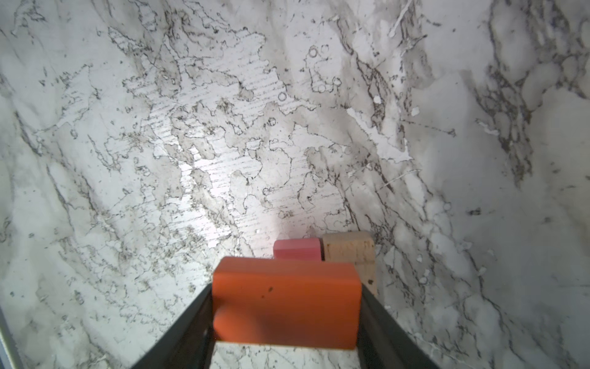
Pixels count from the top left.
Is the orange block at pixel x=292, y=303 left or right of the gripper, and by how much? Measure in mm. Format: JSON Positive means right.
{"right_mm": 3}

Sideways move to line up with the pink block at pixel x=304, y=249, please. Measure in mm. Format: JSON Count right as positive.
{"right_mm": 12}

How much more forward travel do the fingers need to be level with the pink block at pixel x=304, y=249? Measure in mm. Format: JSON
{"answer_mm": 31}

